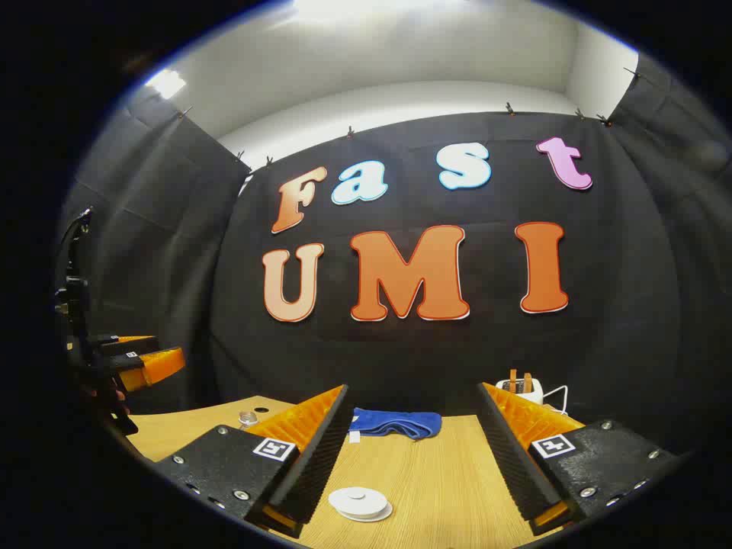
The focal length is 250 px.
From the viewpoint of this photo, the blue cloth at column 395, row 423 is 51.3cm away.
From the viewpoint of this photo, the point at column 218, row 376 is 86.0cm away.
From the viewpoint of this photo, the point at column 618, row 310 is 39.3cm away.
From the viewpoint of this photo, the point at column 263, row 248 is 92.6cm away.
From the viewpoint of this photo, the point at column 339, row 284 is 74.1cm away.
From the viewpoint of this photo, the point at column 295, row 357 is 74.7cm away.
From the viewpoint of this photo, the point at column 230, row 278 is 95.0cm away.
